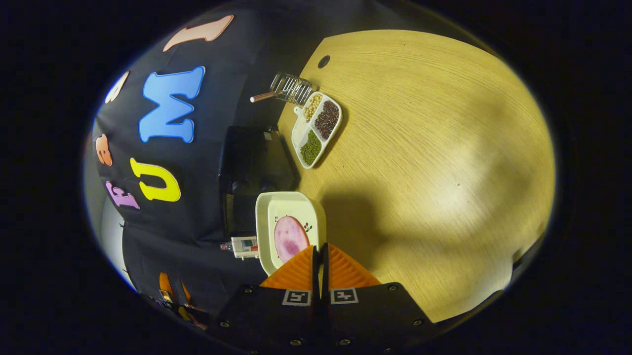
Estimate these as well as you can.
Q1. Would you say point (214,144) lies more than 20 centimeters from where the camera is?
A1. Yes.

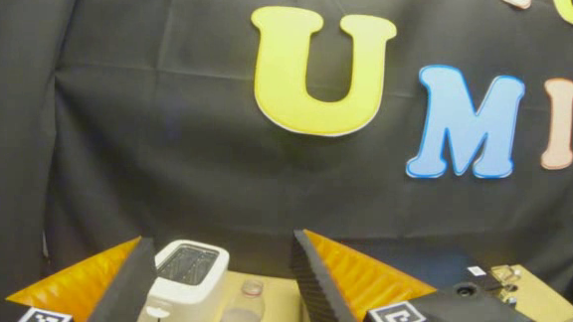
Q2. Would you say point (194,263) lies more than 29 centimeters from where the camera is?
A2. Yes.

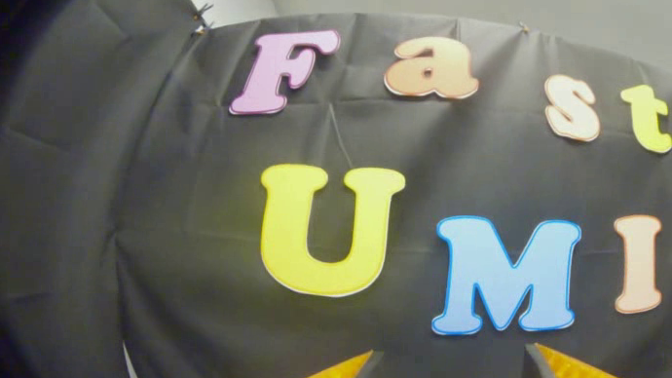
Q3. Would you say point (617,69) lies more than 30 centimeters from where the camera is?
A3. Yes.

